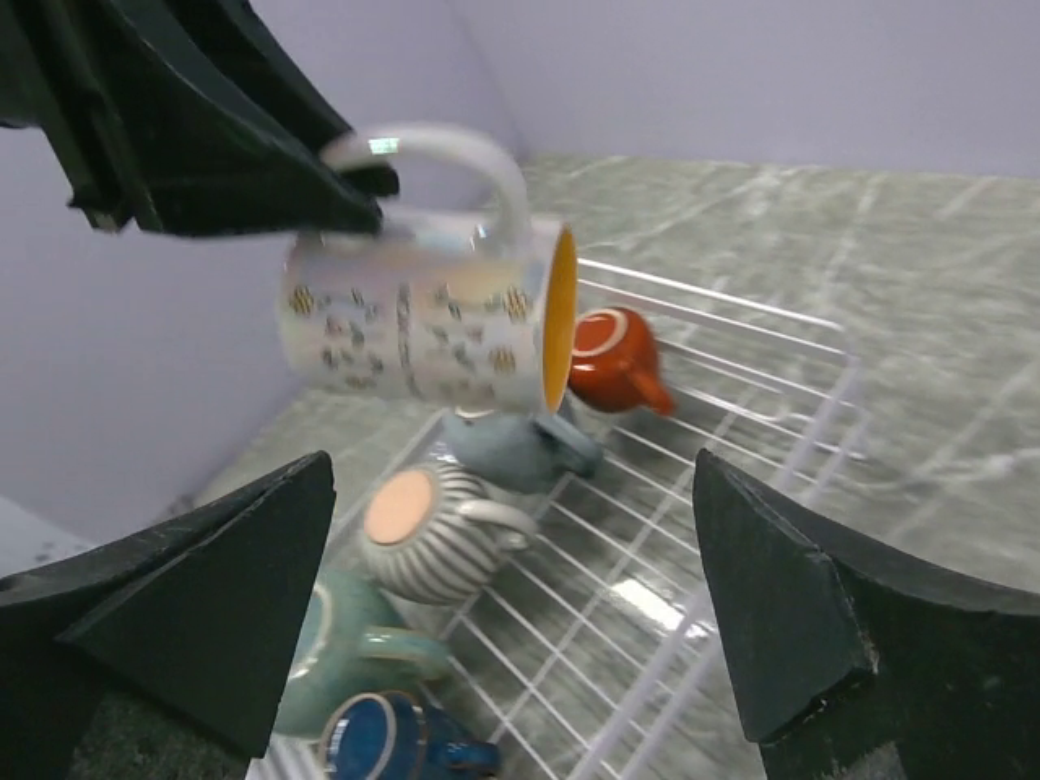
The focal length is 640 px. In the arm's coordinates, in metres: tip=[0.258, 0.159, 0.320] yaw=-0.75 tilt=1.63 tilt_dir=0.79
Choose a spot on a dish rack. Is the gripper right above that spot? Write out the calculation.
Dish rack: pixel (587, 649)
Going straight down, the gripper lands at: (797, 770)
Gap right in the image ≈ -0.121 m
Gap up in the image ≈ 0.088 m
Image right, in the arm's axes = (cos(yaw), sin(yaw)) = (cos(-0.75), sin(-0.75)) = (0.732, -0.682)
Image up, in the arm's axes = (-sin(yaw), cos(yaw)) = (0.682, 0.732)
Move = gap right × image right + gap up × image up = -0.121 × (0.732, -0.682) + 0.088 × (0.682, 0.732) = (-0.029, 0.147) m
Target = tip + move = (0.258, 0.159) + (-0.029, 0.147) = (0.229, 0.306) m
Distance to move = √((-0.029)² + 0.147²) = 0.150 m
Lined up (within 0.02 m)? 0.150 ≥ 0.02, so no
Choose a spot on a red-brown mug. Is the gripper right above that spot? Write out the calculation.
Red-brown mug: pixel (615, 364)
Going straight down, the gripper lands at: (797, 770)
Gap right in the image ≈ -0.044 m
Gap up in the image ≈ 0.250 m
Image right, in the arm's axes = (cos(yaw), sin(yaw)) = (cos(-0.75), sin(-0.75)) = (0.732, -0.682)
Image up, in the arm's axes = (-sin(yaw), cos(yaw)) = (0.682, 0.732)
Move = gap right × image right + gap up × image up = -0.044 × (0.732, -0.682) + 0.250 × (0.682, 0.732) = (0.138, 0.213) m
Target = tip + move = (0.258, 0.159) + (0.138, 0.213) = (0.396, 0.372) m
Distance to move = √(0.138² + 0.213²) = 0.254 m
Lined up (within 0.02 m)? 0.254 ≥ 0.02, so no
